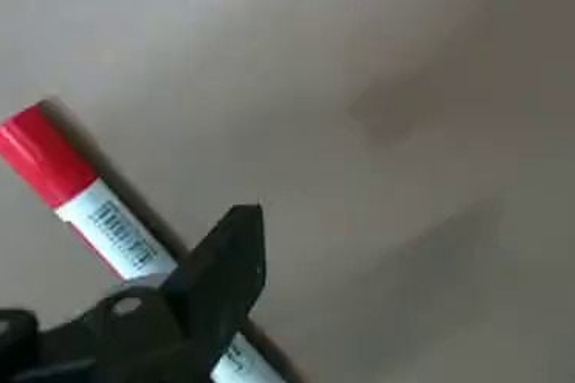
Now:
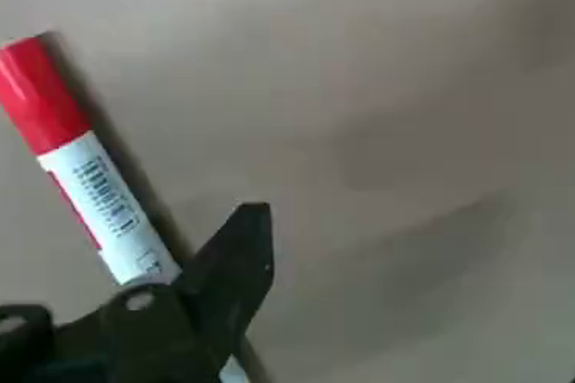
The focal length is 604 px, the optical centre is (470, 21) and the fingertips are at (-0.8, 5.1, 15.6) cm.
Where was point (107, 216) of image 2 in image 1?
[126, 252]
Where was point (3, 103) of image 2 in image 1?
[15, 167]
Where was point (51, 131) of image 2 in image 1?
[63, 185]
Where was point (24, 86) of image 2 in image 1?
[31, 150]
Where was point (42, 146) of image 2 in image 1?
[57, 200]
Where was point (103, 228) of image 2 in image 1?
[123, 263]
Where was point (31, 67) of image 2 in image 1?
[36, 134]
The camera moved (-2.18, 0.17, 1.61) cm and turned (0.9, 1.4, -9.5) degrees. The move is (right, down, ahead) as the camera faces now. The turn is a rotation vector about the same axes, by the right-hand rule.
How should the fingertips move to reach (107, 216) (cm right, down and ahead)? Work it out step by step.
Match in image 1: (126, 252)
Lens distortion: small
Without the rotation = (126, 252) rotated by (-0.9, -1.4, 9.5) degrees = (69, 204)
Disparity in x = 69 - 107 = -38 px
Pixels from centre = 69 - 470 = -401 px
Depth = (focal length · move right - pixels from centre · move ahead) / disparity = (604 · (-2.18) - (-401) · 1.61) / (-38) = (-1316.72 - (-645.61)) / (-38) = -671.11 / (-38) = 17.7 cm
Right of the camera ≈ -10.8 cm
Down from the camera ≈ 5.8 cm
Offset = (right, down, depth) - fingertips = (-10.8, 5.8, 17.7) - (-0.8, 5.1, 15.6) = (-10.0, 0.7, 2.1) cm
Is that point where the fingertips would close? no
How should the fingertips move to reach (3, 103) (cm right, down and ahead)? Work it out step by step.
Match in image 1: (15, 167)
Lens distortion: small
Without the rotation = (15, 167) rotated by (-0.9, -1.4, 9.5) degrees = (-29, 100)
Disparity in x = -29 - 3 = -32 px
Pixels from centre = -29 - 470 = -499 px
Depth = (focal length · move right - pixels from centre · move ahead) / disparity = (604 · (-2.18) - (-499) · 1.61) / (-32) = (-1316.72 - (-803.39)) / (-32) = -513.33 / (-32) = 16.0 cm
Right of the camera ≈ -12.5 cm
Down from the camera ≈ 2.2 cm
Offset = (right, down, depth) - fingertips = (-12.5, 2.2, 16.0) - (-0.8, 5.1, 15.6) = (-11.7, -2.9, 0.4) cm
Is that point where the fingertips would close? no
